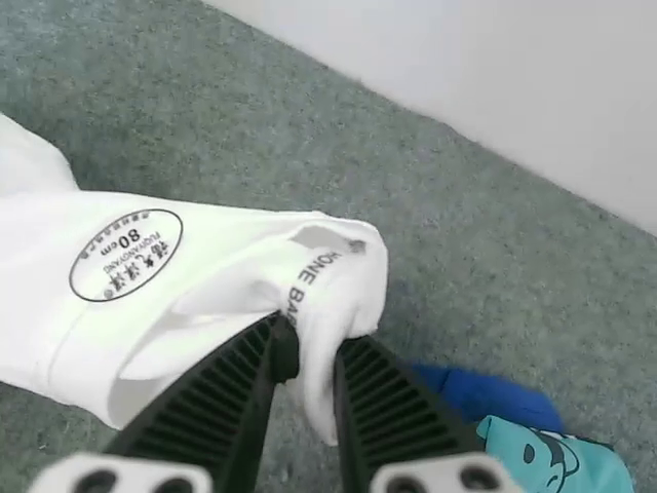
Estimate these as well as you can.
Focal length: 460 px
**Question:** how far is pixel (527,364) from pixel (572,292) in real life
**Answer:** about 101 millimetres

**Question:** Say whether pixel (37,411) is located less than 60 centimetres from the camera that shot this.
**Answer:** yes

